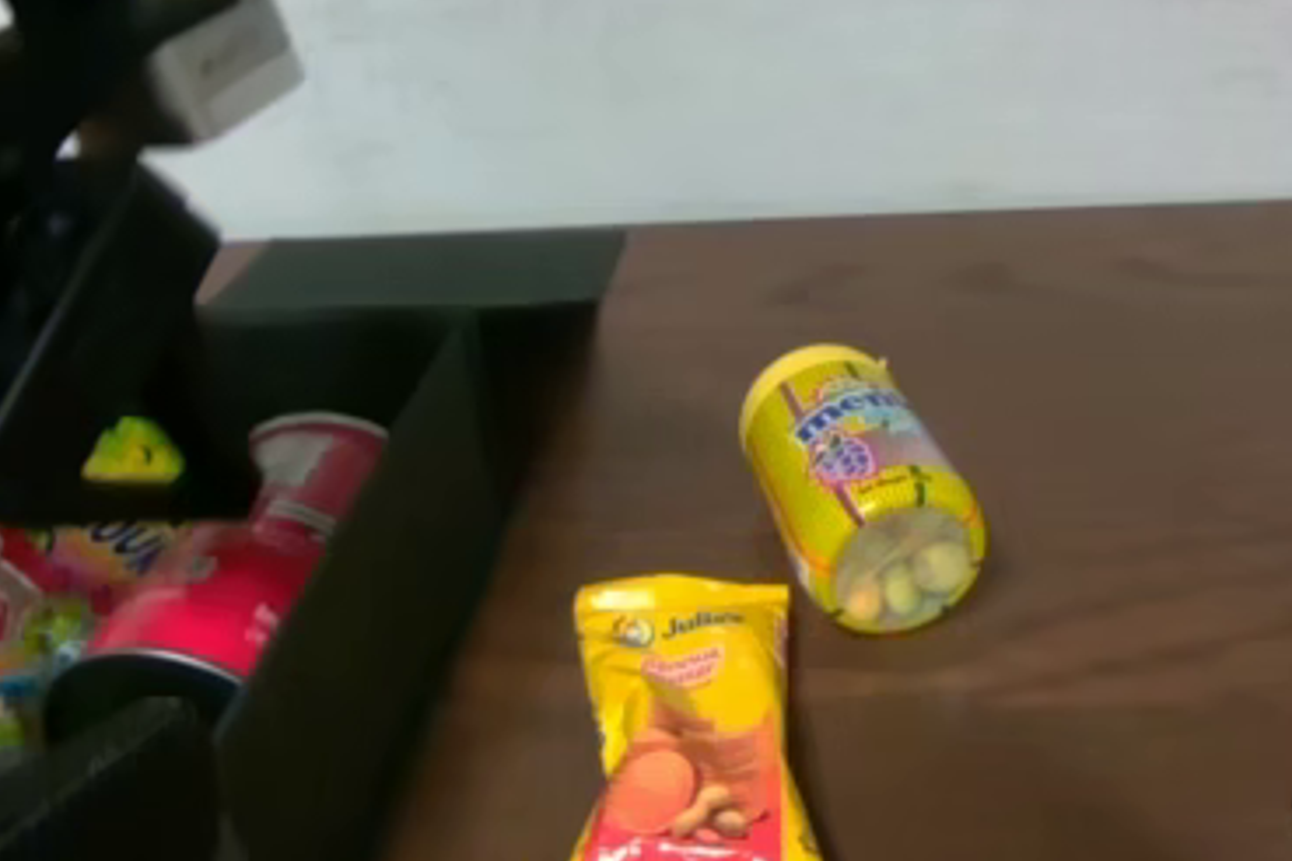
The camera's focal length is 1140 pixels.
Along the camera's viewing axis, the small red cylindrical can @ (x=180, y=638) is 258 mm out.
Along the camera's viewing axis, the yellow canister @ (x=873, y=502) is 312 mm out.
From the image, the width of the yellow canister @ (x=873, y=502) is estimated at 51 mm.
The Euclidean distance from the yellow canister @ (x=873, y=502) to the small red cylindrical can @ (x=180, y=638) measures 175 mm.
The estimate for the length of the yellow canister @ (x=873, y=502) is 93 mm.
